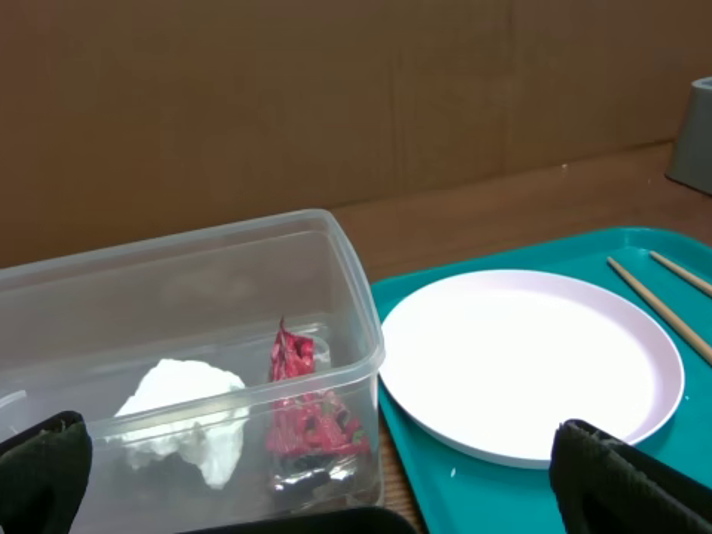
Could you estimate how far the spot at pixel (328, 450) is from the camera, in mm? Number only. -> 231
What's the as-the-crow-flies distance from the spot at pixel (585, 230) to the spot at pixel (328, 450), in mm? Number only. -> 384
Tell me the distance from the camera to the spot at pixel (585, 230). Measure in mm. Number only. -> 500
Camera-to-spot at pixel (315, 128) range, in mm? Number only. -> 569
Along the viewing direction, how far away is the spot at pixel (260, 453), in mm? Number only. -> 221
Depth of the spot at pixel (589, 230) from the viewer, in mm? Number only. -> 499
From this vantage point, how far off is the spot at pixel (333, 74), in mm? Number only. -> 545
Estimate the distance from the camera to the spot at pixel (598, 71). Measure in mm. Number only. -> 614
